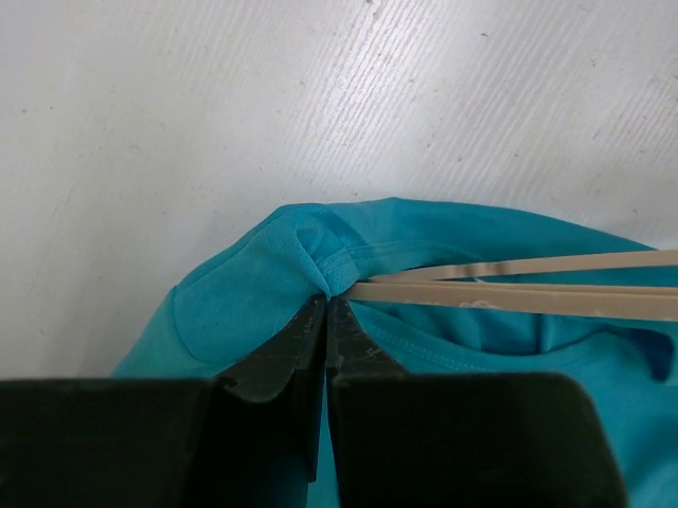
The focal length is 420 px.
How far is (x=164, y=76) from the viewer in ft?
0.702

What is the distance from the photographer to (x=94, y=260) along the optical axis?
0.771 ft

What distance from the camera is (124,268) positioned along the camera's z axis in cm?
23.4

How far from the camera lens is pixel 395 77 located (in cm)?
20.5

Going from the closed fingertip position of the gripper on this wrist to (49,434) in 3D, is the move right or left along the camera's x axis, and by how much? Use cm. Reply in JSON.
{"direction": "left", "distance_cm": 1.6}

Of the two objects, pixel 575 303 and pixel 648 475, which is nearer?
pixel 575 303

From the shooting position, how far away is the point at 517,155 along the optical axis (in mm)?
206

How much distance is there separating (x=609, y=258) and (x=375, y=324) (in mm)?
112

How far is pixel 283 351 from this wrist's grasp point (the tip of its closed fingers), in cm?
5.8

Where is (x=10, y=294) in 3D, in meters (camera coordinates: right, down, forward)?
(-0.197, 0.021, 0.243)

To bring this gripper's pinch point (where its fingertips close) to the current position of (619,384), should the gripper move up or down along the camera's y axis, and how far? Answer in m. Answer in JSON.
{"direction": "down", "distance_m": 0.046}

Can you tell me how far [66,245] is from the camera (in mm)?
235

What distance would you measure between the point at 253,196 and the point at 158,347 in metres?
0.089

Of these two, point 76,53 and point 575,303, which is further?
point 76,53

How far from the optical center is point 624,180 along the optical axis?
0.667 ft

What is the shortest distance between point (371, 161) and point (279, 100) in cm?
5.7

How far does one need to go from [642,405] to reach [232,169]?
0.795 feet

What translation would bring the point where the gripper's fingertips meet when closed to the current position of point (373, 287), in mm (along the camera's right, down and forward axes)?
(19, -5, 27)

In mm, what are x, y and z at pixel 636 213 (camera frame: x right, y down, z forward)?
(147, -23, 205)

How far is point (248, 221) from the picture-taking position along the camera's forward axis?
223 millimetres

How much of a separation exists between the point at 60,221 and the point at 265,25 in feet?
0.513

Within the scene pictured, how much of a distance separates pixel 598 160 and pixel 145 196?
0.236 meters

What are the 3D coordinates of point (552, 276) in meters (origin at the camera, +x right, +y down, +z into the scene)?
(0.099, 0.008, 0.193)

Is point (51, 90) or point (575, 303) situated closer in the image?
point (575, 303)

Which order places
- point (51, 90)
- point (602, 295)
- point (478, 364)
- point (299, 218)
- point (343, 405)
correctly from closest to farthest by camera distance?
point (343, 405), point (602, 295), point (299, 218), point (478, 364), point (51, 90)

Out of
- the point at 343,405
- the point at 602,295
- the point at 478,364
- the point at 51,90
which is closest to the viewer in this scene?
the point at 343,405

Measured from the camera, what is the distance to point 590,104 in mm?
199
